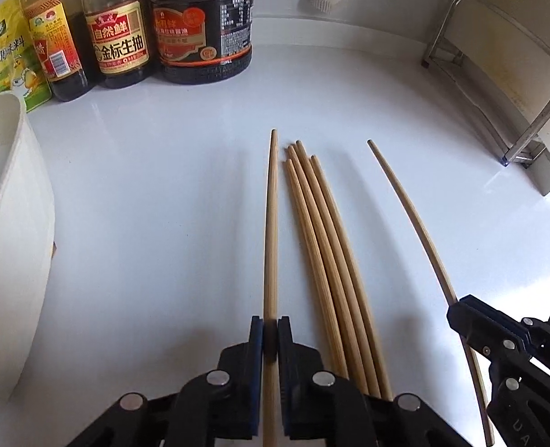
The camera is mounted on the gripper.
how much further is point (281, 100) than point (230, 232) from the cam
7.2 centimetres more distance.

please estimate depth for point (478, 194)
I'd estimate 21.6 centimetres.

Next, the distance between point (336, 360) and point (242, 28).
Looks like 27.8 centimetres.

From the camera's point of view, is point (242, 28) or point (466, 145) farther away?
I think point (466, 145).

